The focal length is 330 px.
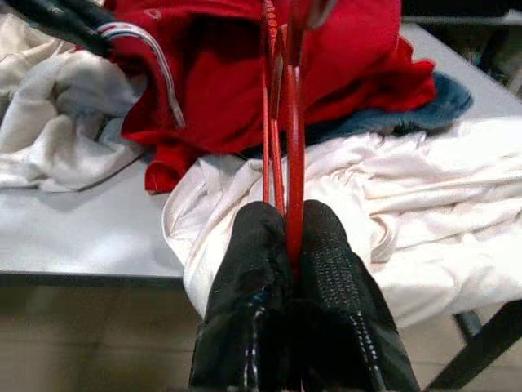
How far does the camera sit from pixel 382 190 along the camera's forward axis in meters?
0.256

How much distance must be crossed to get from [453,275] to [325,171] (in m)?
0.118

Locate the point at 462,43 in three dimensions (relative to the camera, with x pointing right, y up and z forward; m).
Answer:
(0.579, 0.430, 0.944)

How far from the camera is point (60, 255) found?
249mm

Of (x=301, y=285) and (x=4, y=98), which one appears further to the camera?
(x=4, y=98)

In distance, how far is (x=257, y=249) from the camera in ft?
0.219

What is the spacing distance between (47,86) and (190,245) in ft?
0.723

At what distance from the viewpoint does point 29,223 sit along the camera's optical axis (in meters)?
0.271

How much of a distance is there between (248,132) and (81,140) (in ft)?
0.575

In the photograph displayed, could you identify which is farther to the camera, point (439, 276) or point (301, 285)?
point (439, 276)

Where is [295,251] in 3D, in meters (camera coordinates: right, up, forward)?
(0.007, -0.013, 0.070)

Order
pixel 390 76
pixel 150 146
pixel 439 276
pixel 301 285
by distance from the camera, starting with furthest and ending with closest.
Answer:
pixel 150 146, pixel 390 76, pixel 439 276, pixel 301 285

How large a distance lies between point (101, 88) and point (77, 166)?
8.2 cm

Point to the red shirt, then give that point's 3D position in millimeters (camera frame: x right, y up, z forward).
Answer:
(221,81), at (-32, 87, 258)

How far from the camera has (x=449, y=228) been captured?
247mm

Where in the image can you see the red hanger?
[295,131]

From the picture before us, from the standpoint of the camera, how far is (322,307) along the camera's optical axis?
58mm

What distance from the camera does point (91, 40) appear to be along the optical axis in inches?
8.10

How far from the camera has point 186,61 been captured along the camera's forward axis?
0.846ft
